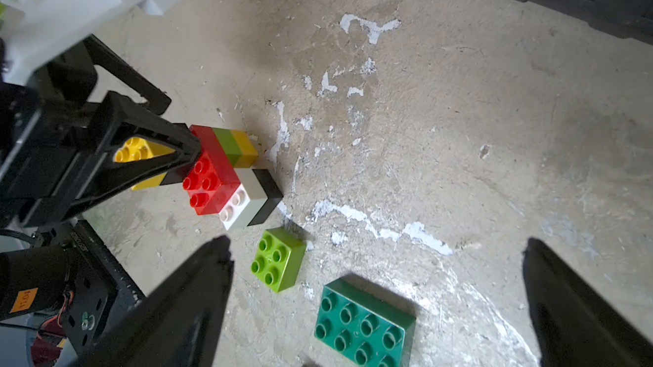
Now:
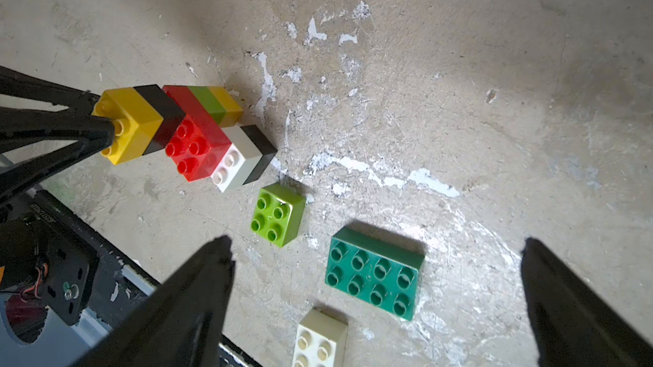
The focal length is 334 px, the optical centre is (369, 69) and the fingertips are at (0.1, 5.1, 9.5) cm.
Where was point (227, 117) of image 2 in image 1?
[242, 159]
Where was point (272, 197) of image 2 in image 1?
[273, 239]
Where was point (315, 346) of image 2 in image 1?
out of view
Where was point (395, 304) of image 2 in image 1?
[380, 364]
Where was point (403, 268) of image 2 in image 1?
[390, 327]
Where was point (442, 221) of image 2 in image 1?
[434, 280]
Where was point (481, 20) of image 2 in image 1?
[475, 78]
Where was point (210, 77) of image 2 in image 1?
[235, 122]
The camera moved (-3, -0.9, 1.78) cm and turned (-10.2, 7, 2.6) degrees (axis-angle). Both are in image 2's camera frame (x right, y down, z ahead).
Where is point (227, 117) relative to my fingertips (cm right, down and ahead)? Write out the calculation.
Same point in image 1: (242, 159)
Lens distortion: small
With the camera's turn undone = (242, 159) rotated by (10.2, -7, -2.6) degrees = (201, 107)
Disparity in x = 201 - 227 = -26 px
Pixels from centre = 201 - 369 = -168 px
Depth = (focal length · move right - pixels from centre · move ahead) / disparity = (334 · (-3) - (-168) · 1.78) / (-26) = (-1002 - (-299.04)) / (-26) = -702.96 / (-26) = 27.0 cm
Right of the camera ≈ -11.5 cm
Down from the camera ≈ 3.6 cm
From the fingertips = (right, down, depth) - fingertips = (-11.5, 3.6, 27.0) - (0.1, 5.1, 9.5) = (-11.6, -1.5, 17.5) cm
Between the fingers? no
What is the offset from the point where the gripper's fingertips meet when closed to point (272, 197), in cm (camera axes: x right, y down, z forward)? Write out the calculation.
Same point in image 1: (273, 239)
Lens distortion: small
With the camera's turn undone = (273, 239) rotated by (10.2, -7, -2.6) degrees = (242, 180)
Disparity in x = 242 - 272 = -30 px
Pixels from centre = 242 - 369 = -127 px
Depth = (focal length · move right - pixels from centre · move ahead) / disparity = (334 · (-3) - (-127) · 1.78) / (-30) = (-1002 - (-226.06)) / (-30) = -775.94 / (-30) = 25.9 cm
Right of the camera ≈ -7.5 cm
Down from the camera ≈ 9.3 cm
From the fingertips = (right, down, depth) - fingertips = (-7.5, 9.3, 25.9) - (0.1, 5.1, 9.5) = (-7.6, 4.2, 16.4) cm
Between the fingers? no
